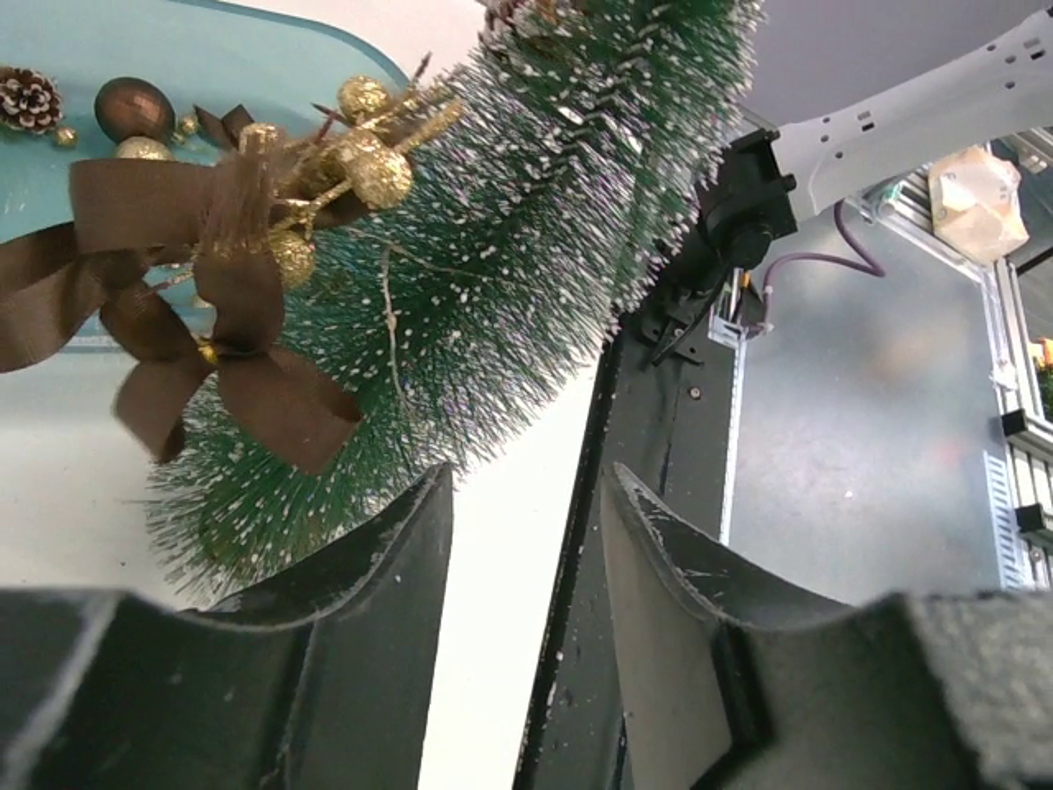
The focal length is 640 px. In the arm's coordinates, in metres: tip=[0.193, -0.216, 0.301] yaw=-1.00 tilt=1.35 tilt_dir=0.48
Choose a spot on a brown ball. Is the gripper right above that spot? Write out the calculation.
Brown ball: at (134, 107)
Spot straight below the gripper: (349, 623)
Error right in the image ~ -0.185 m
Error up in the image ~ 0.315 m
Image right, in the arm's axes = (cos(yaw), sin(yaw)) = (cos(-1.00), sin(-1.00)) = (0.540, -0.841)
Image up, in the arm's axes = (-sin(yaw), cos(yaw)) = (0.841, 0.540)
Move = error right * image right + error up * image up = -0.185 * (0.540, -0.841) + 0.315 * (0.841, 0.540) = (0.165, 0.326) m
Goal = tip + move = (0.193, -0.216) + (0.165, 0.326) = (0.358, 0.110) m
Distance to move = sqrt(0.165**2 + 0.326**2) = 0.365 m
Lined up (within 0.02 m)? 0.365 >= 0.02, so no
